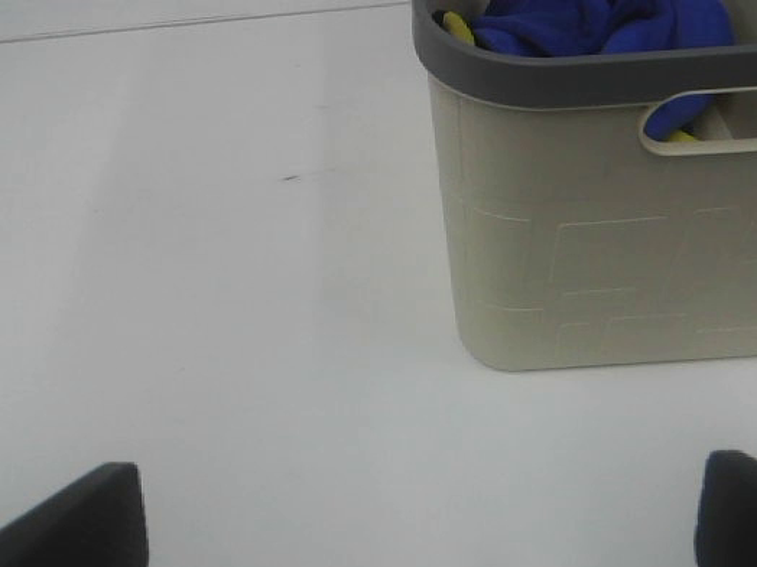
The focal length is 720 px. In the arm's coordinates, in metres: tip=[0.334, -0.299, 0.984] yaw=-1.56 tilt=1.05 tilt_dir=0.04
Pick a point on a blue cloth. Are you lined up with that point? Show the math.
Blue cloth: at (517, 28)
Where the gripper would land if it went straight down: below the picture
Error right in the picture ≈ 0.066 m
Error up in the picture ≈ 0.401 m
Picture right, in the arm's axes = (cos(yaw), sin(yaw)) = (cos(-1.56), sin(-1.56)) = (0.011, -1.000)
Picture up, in the arm's axes = (-sin(yaw), cos(yaw)) = (1.000, 0.011)
Move = error right × picture right + error up × picture up = 0.066 × (0.011, -1.000) + 0.401 × (1.000, 0.011) = (0.402, -0.062) m
Target = tip + move = (0.334, -0.299) + (0.402, -0.062) = (0.736, -0.361) m
Distance to move = √(0.402² + (-0.062)²) = 0.407 m
Lined up (within 0.02 m)? 0.407 ≥ 0.02, so no
